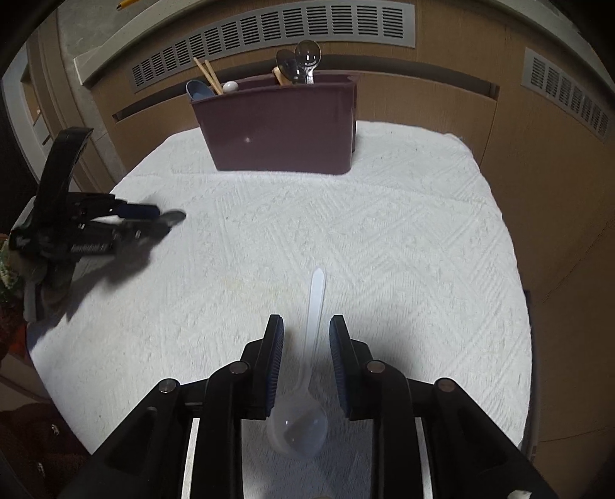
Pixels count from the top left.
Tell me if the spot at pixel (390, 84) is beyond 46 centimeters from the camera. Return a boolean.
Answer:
false
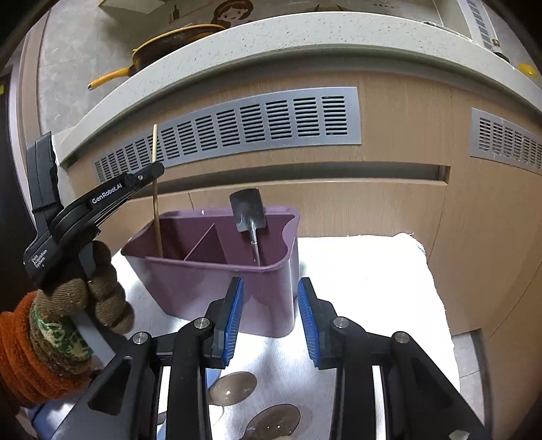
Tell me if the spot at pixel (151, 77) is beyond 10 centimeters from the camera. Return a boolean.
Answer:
true
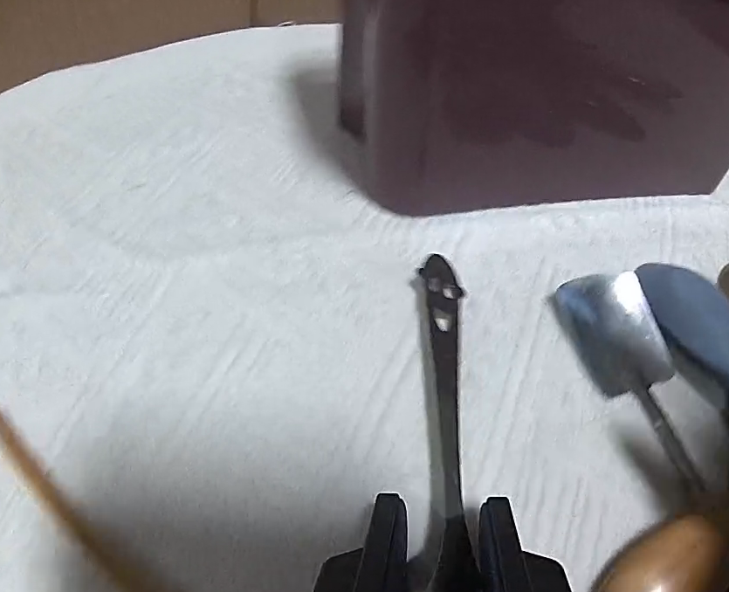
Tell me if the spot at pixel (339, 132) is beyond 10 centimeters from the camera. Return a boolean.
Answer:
true
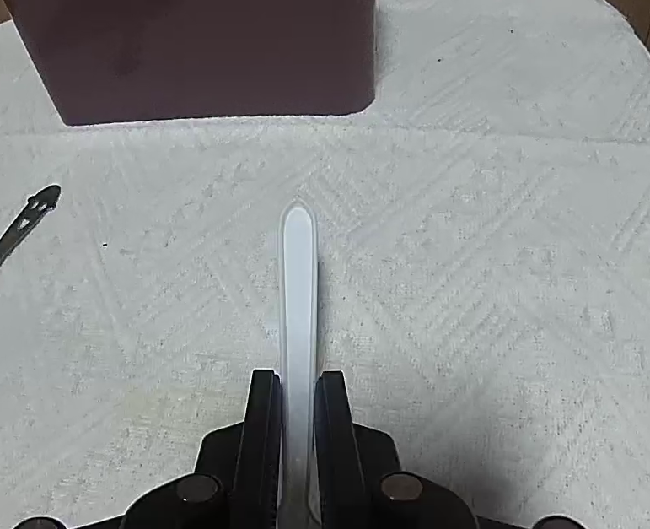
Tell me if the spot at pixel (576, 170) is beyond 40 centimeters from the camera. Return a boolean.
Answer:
false
